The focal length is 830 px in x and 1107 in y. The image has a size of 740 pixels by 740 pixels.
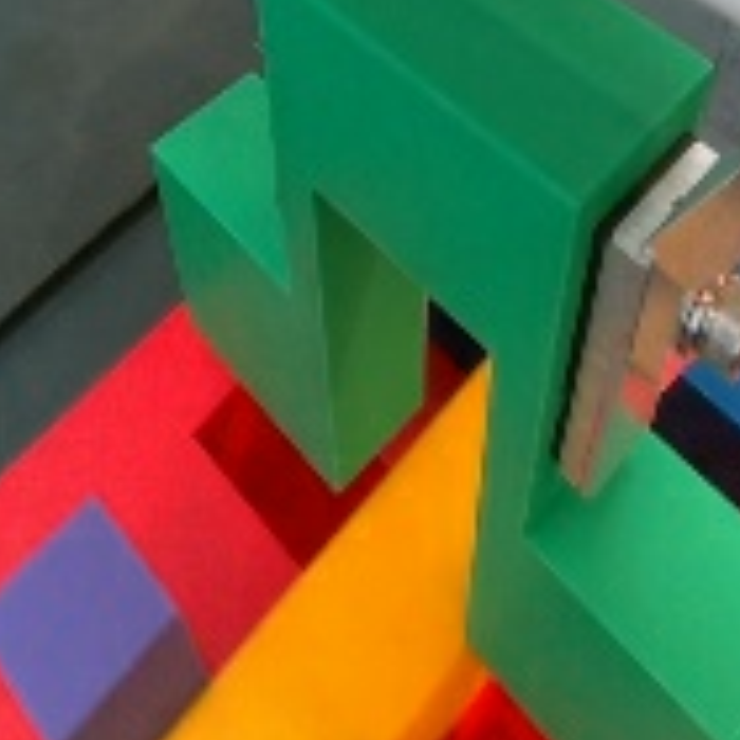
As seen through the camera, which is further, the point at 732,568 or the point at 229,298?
the point at 229,298

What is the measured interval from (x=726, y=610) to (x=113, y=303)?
270 millimetres

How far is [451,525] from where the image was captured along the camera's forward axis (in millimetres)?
196

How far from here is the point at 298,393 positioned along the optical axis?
197 mm

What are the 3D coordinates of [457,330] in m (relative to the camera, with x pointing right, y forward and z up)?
(0.026, 0.244, 0.008)

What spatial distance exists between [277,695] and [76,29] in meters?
0.251

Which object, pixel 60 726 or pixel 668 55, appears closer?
pixel 668 55

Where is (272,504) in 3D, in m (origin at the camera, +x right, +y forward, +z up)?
(-0.033, 0.285, -0.035)

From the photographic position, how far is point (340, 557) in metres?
0.194

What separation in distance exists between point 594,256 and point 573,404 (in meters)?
0.022

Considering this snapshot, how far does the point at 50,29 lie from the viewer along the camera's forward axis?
34.3 centimetres

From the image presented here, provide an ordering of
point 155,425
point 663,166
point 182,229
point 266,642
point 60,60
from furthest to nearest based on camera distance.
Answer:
point 60,60, point 155,425, point 182,229, point 266,642, point 663,166

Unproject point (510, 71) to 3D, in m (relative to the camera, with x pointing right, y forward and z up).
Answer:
(0.019, 0.116, 0.031)

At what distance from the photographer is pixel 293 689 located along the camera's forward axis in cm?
17.9

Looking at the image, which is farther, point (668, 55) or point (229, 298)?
point (229, 298)

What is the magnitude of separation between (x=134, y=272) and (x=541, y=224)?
271 millimetres

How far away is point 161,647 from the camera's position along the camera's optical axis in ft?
0.527

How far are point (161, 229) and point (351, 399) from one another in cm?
19.9

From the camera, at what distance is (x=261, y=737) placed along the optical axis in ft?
0.573

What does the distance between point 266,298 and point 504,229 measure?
0.083 metres

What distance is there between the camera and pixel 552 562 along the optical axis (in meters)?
0.142

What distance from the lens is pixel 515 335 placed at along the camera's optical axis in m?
0.122

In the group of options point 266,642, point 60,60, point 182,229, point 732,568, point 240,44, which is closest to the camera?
point 732,568
